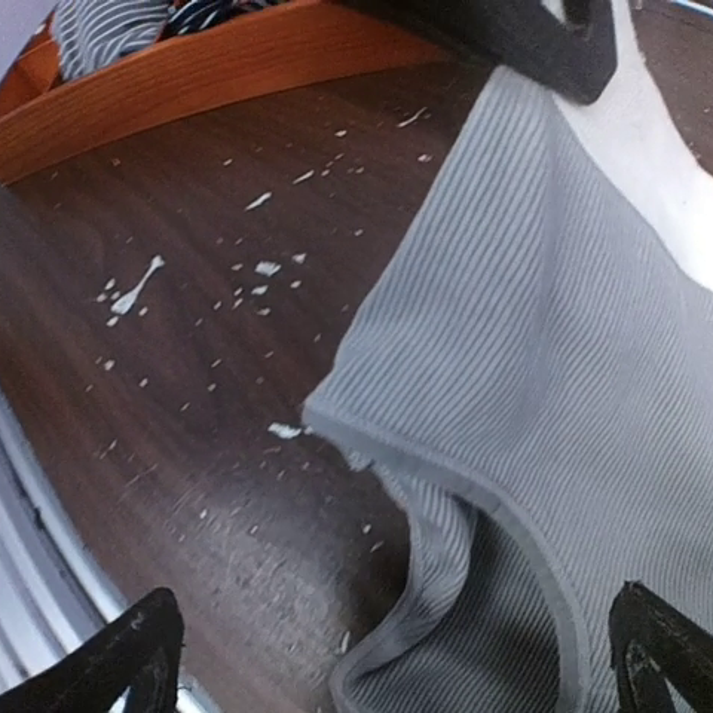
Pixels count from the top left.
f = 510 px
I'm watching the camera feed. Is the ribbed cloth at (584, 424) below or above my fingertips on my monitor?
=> Above
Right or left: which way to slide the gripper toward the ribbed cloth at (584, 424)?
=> Right
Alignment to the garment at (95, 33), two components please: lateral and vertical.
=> 16.6 centimetres to the left and 16.8 centimetres up
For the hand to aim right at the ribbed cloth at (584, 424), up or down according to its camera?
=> Up
